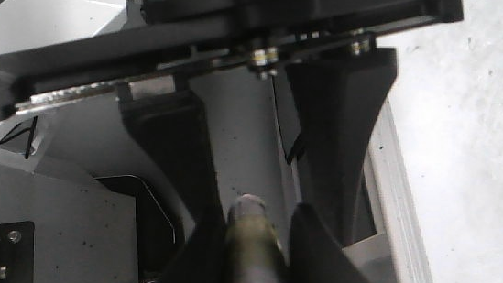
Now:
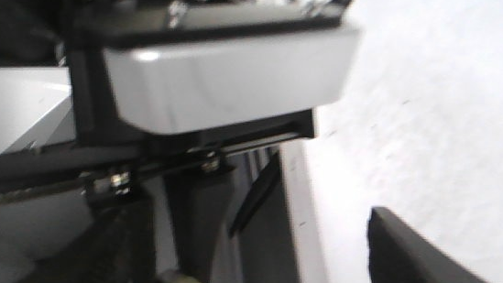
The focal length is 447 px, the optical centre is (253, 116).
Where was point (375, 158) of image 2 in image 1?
[477, 72]
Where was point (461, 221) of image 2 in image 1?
out of view
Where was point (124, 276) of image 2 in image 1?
on the gripper
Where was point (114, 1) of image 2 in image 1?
moved
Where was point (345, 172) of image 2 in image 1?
[438, 89]
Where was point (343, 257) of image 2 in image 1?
[433, 184]
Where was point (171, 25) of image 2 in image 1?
moved
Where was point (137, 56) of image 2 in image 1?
moved
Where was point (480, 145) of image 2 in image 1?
out of view
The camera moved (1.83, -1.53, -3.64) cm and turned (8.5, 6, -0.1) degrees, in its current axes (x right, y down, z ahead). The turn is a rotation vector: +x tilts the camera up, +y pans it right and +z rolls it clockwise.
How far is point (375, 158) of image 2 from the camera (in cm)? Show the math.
In image 1: (477, 72)
Lens distortion: small
Corrected for the turn = (477, 72) rotated by (-8.5, -6, 0.1) degrees = (420, 139)
Parallax in x = 420 - 375 = 45 px
Pixels from centre = 420 - 253 = 167 px
Depth = (focal length * move right - pixels from centre * move ahead) / parallax = (447 * 1.83 - 167 * (-3.64)) / 45 = (818.01 - (-607.88)) / 45 = 1425.89 / 45 = 31.7 cm
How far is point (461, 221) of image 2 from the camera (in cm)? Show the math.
In image 1: out of view, so can't triangulate
Depth ~ 27.3 cm
